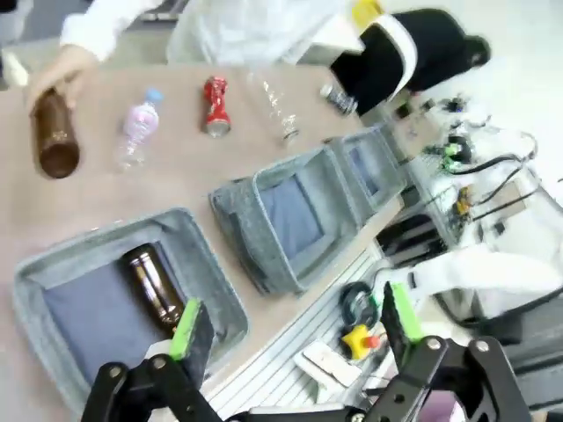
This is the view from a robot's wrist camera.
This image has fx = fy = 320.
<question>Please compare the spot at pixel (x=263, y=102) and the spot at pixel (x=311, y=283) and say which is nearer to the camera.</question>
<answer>spot at pixel (x=311, y=283)</answer>
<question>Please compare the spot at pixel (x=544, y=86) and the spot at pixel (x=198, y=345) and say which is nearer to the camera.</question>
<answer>spot at pixel (x=198, y=345)</answer>
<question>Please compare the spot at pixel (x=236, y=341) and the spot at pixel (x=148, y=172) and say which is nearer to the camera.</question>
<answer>spot at pixel (x=236, y=341)</answer>
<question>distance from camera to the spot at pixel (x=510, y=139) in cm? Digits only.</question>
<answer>81.2</answer>
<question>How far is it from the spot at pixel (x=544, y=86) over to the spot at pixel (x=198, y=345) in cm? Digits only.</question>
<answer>329.5</answer>
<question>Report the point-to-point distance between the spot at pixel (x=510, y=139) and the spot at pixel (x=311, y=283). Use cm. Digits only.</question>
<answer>80.7</answer>
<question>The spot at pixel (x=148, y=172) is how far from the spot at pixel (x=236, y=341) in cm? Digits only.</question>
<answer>31.4</answer>
